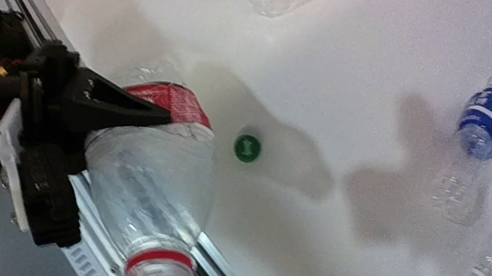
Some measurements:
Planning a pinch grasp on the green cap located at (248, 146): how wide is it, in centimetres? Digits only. 3
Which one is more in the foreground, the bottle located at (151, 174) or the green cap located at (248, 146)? bottle
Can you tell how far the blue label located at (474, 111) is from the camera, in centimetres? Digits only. 27
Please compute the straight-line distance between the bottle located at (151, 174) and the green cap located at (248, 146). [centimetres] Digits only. 20
